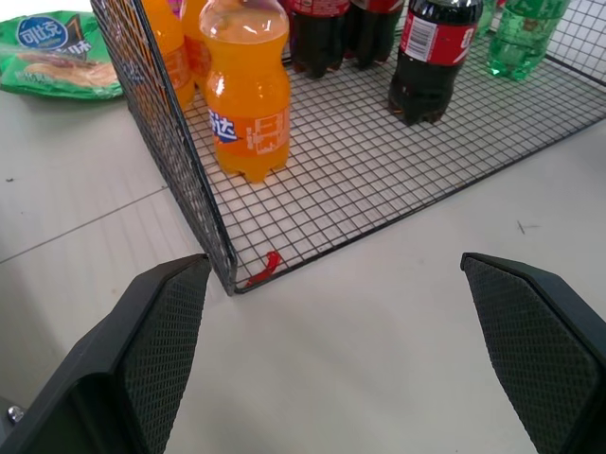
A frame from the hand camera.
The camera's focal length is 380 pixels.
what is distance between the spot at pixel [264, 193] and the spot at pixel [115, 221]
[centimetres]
Approximately 11.8 cm.
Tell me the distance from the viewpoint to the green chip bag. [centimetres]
Approximately 37.8 cm.
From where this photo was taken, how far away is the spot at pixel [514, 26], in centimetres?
Approximately 38.3 cm.
